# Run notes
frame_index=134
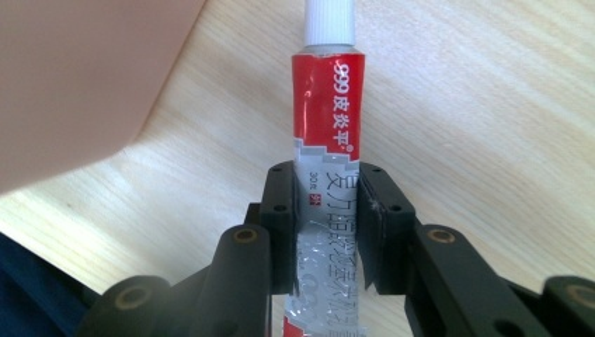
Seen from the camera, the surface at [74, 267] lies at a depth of 15.6 cm.
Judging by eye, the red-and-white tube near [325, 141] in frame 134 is 8.7 cm from the camera.
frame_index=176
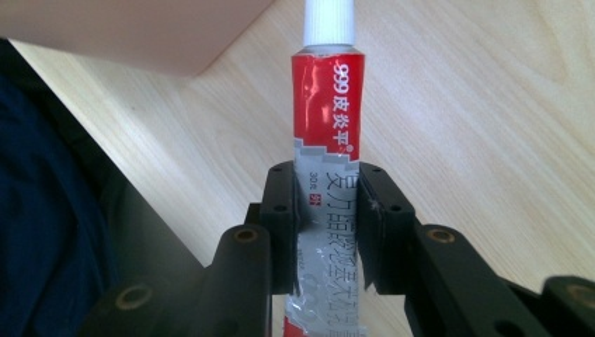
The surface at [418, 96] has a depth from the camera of 17.6 cm.
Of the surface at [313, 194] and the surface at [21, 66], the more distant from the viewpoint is the surface at [21, 66].
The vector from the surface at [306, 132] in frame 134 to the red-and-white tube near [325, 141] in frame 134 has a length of 0.6 cm.
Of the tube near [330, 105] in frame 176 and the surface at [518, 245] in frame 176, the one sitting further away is the surface at [518, 245] in frame 176.
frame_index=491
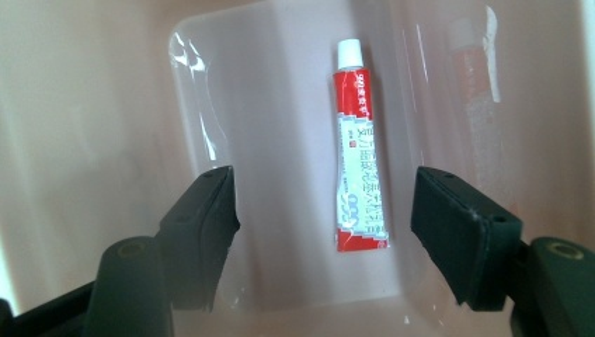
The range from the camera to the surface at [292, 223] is 20.6 cm.
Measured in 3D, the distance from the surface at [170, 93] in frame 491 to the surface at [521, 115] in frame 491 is 22.1 cm.
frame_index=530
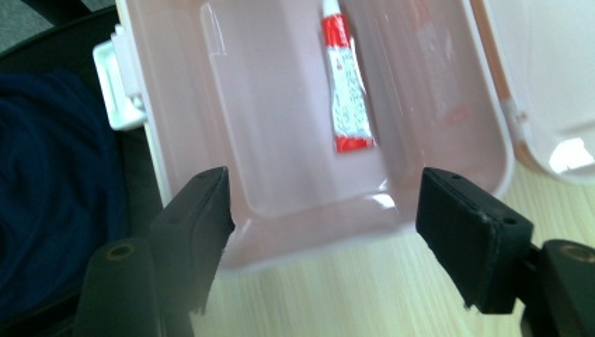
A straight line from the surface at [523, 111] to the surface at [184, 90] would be 18.7 cm long.
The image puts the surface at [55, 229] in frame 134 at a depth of 15.2 cm.
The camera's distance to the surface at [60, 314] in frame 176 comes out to 25.9 cm.
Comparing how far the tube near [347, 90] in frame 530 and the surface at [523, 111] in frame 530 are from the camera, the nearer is the surface at [523, 111] in frame 530.
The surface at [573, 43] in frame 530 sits 24.9 cm from the camera.
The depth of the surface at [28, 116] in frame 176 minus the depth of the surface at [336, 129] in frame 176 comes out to 17.6 cm.
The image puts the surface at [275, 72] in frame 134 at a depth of 11.9 cm.
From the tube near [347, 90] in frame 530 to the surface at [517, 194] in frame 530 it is 16.8 cm.
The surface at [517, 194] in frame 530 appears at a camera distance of 25.5 cm.
